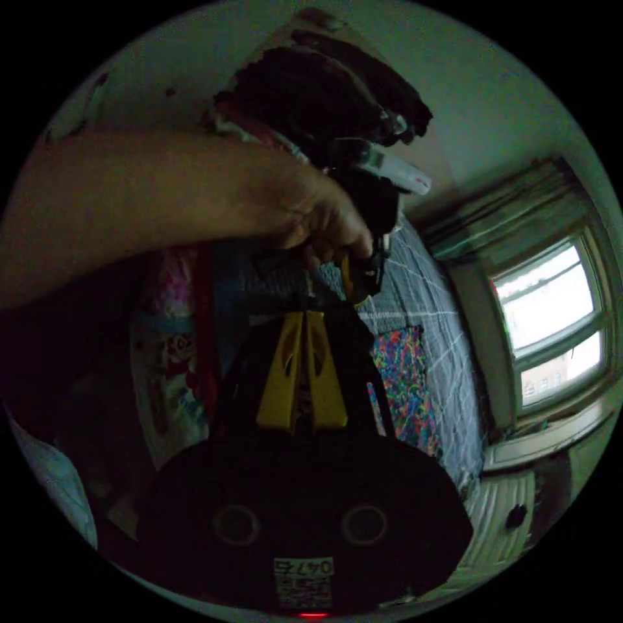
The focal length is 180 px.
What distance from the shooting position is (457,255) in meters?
1.73

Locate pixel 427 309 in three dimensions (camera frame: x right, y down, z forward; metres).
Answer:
(0.589, -0.027, 0.819)

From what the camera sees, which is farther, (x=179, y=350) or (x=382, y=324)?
(x=382, y=324)

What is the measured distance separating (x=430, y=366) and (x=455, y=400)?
0.52 meters

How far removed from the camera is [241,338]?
0.22m

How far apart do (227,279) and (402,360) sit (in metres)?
0.48

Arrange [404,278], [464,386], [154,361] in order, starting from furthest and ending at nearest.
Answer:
1. [464,386]
2. [404,278]
3. [154,361]

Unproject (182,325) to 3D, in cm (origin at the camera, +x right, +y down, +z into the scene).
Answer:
(-15.9, 1.3, 19.2)

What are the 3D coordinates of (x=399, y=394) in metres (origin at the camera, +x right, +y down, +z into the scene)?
(0.231, 0.207, 0.421)

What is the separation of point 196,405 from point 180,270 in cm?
17.3

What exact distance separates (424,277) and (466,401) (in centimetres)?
102.5

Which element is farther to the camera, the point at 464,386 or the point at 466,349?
the point at 466,349

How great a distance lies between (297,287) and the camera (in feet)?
1.01

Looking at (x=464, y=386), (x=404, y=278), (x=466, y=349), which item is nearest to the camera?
(x=404, y=278)

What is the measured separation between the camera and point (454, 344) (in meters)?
1.10

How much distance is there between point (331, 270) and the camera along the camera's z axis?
0.39 m

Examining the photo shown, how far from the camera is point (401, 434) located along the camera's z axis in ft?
1.25

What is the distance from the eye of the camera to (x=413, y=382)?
480mm

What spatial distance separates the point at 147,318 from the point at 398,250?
994mm

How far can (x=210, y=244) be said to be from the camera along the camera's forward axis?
0.753 ft

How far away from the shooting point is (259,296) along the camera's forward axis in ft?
0.84

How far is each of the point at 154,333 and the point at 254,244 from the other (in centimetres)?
19.9

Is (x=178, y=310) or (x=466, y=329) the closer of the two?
(x=178, y=310)
